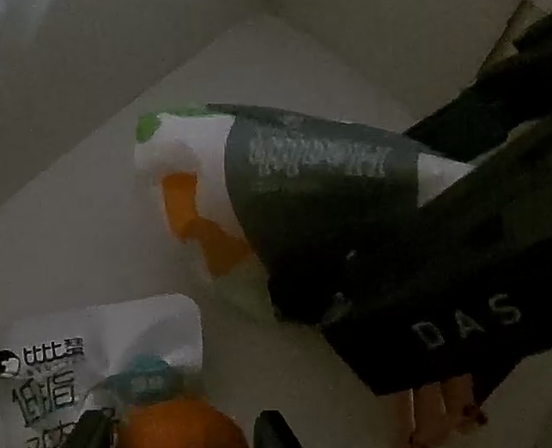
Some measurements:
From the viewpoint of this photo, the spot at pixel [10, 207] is 21 cm away.
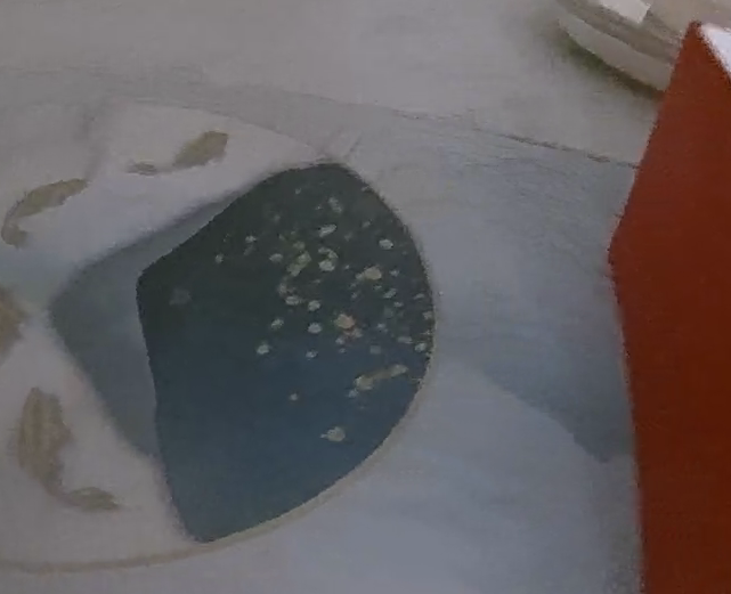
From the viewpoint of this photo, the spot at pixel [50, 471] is 22 cm away.
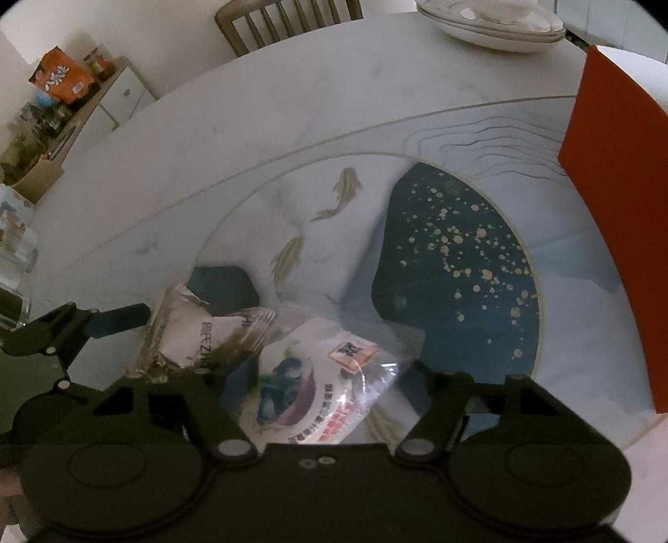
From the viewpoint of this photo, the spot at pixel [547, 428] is 6 cm away.
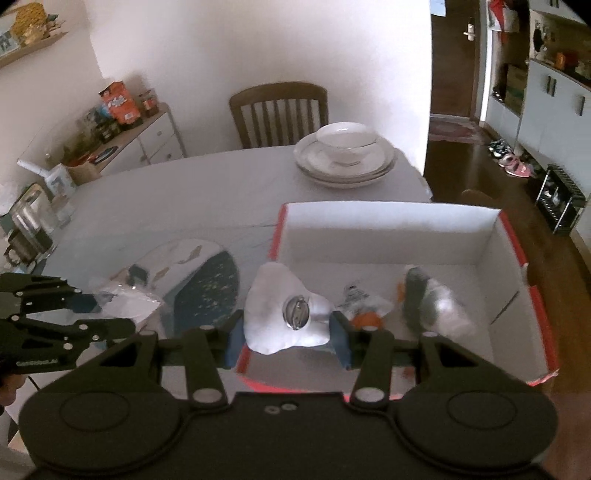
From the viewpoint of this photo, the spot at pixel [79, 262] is 50 cm away.
